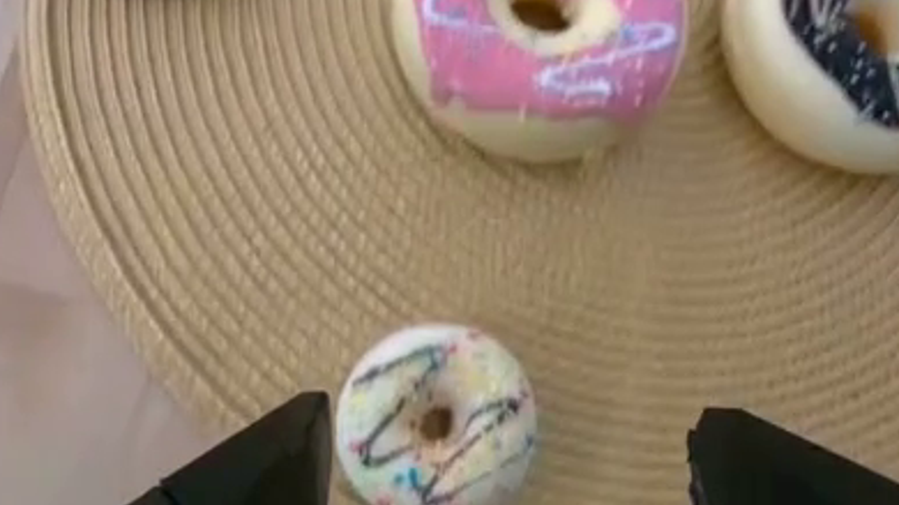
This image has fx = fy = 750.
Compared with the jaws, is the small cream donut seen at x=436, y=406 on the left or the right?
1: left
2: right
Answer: 1
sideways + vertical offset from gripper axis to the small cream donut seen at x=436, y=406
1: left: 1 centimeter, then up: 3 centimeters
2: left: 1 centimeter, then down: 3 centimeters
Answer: 2
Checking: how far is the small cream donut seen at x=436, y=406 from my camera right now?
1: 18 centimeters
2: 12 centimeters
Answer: 1
